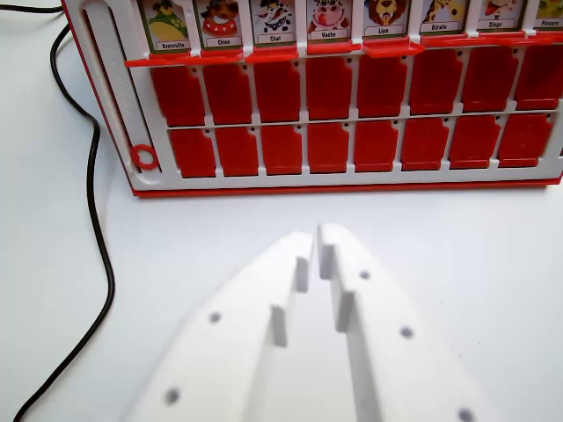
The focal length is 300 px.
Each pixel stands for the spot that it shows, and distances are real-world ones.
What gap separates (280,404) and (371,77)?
20.6 centimetres

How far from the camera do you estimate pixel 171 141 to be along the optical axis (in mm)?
213

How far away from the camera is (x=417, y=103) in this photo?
190 millimetres

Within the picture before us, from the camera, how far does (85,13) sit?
178mm

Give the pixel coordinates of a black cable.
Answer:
(91,201)

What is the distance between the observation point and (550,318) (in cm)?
18.9

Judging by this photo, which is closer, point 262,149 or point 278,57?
point 278,57

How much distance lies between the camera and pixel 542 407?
172 mm

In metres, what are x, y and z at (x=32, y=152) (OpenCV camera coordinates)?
(-0.219, -0.041, 0.267)

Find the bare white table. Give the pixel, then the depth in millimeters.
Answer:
(475,255), 208 millimeters

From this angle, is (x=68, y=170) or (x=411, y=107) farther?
(x=68, y=170)

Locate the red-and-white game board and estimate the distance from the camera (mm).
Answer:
(352, 182), 223 mm

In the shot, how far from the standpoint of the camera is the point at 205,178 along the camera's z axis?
0.228m

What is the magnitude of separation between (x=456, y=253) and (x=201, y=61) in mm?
205

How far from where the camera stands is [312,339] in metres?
0.196

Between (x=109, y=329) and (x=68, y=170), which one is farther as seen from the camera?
(x=68, y=170)

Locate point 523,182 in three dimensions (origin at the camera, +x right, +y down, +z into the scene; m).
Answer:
(0.171, -0.012, 0.217)

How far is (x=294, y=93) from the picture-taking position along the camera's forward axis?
0.627ft

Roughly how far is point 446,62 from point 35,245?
0.315 meters

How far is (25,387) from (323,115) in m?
0.274
